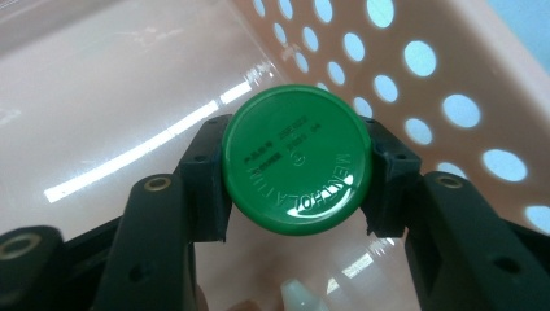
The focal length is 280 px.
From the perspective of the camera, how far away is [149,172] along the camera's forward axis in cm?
12.1

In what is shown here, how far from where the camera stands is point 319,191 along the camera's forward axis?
0.209ft

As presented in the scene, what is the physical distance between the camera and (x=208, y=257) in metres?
0.117

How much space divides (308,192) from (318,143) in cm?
1.2

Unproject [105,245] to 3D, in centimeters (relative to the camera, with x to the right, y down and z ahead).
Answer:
(-3.7, 1.9, 6.1)

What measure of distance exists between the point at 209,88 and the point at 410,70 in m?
0.088

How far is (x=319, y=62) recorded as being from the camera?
0.334 feet

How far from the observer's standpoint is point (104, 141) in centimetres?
12.2

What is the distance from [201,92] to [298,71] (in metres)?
0.045

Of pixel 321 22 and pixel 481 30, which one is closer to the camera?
pixel 481 30

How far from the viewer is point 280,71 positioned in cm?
13.1

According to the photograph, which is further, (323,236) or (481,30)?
(323,236)

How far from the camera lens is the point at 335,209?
0.206ft

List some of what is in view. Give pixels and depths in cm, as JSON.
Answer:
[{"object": "round green plastic lid", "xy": [296, 158], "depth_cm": 6.6}]

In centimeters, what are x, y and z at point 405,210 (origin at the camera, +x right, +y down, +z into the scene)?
(3.0, 1.3, 6.6)

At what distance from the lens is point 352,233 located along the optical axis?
0.403 ft

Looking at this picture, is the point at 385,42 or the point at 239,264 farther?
the point at 239,264
